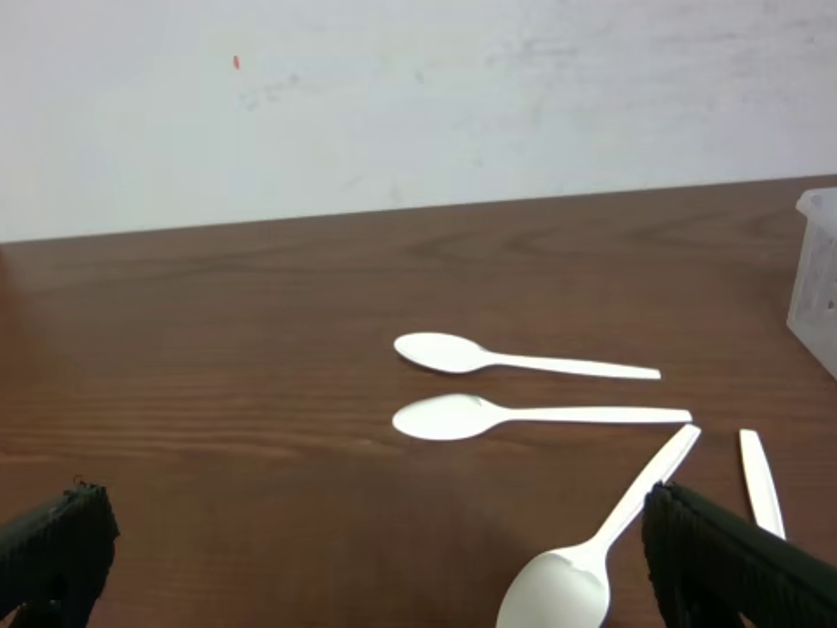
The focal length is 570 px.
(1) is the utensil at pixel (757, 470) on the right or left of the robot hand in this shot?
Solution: Right
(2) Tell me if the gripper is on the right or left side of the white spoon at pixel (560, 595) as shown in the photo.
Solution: Left
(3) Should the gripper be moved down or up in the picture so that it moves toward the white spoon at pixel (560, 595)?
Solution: Down
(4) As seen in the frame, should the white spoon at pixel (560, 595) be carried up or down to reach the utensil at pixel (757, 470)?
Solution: Up
